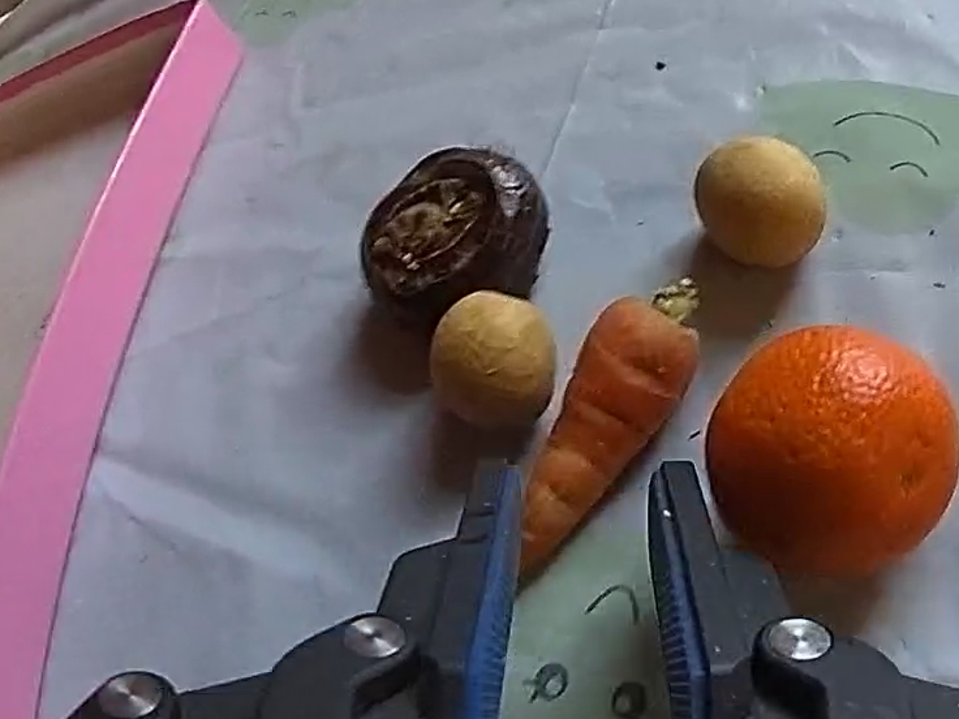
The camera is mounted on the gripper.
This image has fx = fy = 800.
Input: If you scanned the image starting at its right edge, which would you reach last, the big orange at 834,437 or the carrot?
a. the big orange
b. the carrot
Output: b.
Input: Should the camera pan left to bring the pink-rimmed tray at 16,242 to the centre of the shot?
a. no
b. yes
Output: b.
Input: Quick one: tapping the big orange at 834,437 to move it nearer the carrot. right or left side, as seen in the image?
a. right
b. left
Output: a.
Input: Sharing only one half of the picture, right or left, which half would mostly show the pink-rimmed tray at 16,242?
a. left
b. right
Output: a.
